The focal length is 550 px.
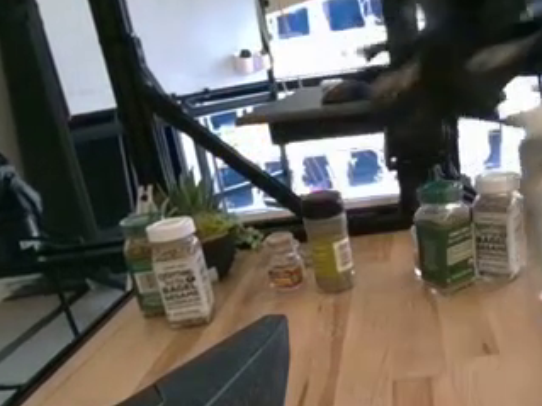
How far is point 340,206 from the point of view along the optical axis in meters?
0.578

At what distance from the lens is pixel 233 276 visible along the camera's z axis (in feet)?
2.288

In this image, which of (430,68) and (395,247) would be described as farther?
(395,247)

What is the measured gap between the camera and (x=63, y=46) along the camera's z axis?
8.843ft

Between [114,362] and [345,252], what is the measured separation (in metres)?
0.248

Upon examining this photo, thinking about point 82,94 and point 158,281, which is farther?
point 82,94

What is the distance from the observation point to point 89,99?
274.4 centimetres

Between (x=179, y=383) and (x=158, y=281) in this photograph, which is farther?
(x=158, y=281)

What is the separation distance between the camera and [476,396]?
0.364 m

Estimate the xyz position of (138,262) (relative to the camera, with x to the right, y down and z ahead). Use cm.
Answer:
(-13.4, 6.4, 61.3)

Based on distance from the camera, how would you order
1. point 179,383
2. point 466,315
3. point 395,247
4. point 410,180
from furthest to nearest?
point 410,180 > point 395,247 > point 466,315 > point 179,383

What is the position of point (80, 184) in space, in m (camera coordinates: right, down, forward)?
(-0.847, -0.077, 2.755)

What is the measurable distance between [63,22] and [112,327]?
7.691ft

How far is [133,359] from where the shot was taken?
54.1 centimetres

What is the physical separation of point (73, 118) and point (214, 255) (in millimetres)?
2268

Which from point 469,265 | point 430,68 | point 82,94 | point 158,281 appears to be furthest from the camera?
point 82,94

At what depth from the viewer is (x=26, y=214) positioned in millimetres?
867

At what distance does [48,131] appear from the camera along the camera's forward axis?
9.011ft

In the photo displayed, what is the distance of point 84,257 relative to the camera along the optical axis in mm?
841

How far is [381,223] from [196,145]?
26.8cm

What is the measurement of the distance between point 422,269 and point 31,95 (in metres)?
2.549

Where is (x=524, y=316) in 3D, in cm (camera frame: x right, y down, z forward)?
(22.4, 10.1, 45.4)

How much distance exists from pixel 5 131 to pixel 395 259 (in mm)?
2903
